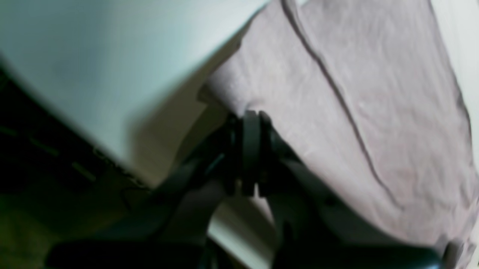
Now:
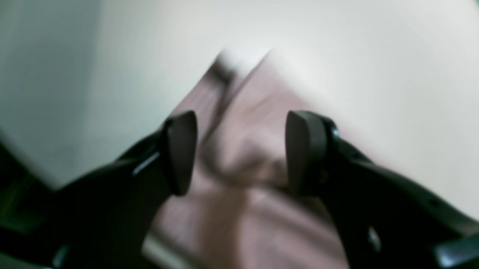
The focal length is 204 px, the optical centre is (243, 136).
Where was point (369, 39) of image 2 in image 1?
[414, 35]
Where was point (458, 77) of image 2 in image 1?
[469, 97]
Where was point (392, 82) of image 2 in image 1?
[416, 88]
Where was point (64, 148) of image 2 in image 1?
[83, 86]
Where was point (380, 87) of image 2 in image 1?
[404, 91]
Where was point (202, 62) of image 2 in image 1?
[247, 17]
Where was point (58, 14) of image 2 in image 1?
out of view
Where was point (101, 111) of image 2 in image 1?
[128, 51]
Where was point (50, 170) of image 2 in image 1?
[68, 108]
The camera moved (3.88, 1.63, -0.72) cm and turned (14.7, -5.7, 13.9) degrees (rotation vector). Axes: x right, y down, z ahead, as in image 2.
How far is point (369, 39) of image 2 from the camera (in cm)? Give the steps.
Same point in image 1: (414, 35)
Lens distortion: small
Without the rotation = (414, 35) rotated by (-14.7, 5.7, -13.9) degrees = (406, 50)
Shift in x = 406 - 369 = 37 px
Pixels from centre = 406 - 243 = 163 px
Depth = (focal length * move right - pixels from centre * move ahead) / shift = (204 * 3.88 - 163 * (-0.72)) / 37 = (791.52 - (-117.36)) / 37 = 908.88 / 37 = 24.6 cm
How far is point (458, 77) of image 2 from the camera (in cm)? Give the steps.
Same point in image 1: (469, 97)
Lens distortion: too large to triangulate
Estimated depth ≈ 26.7 cm
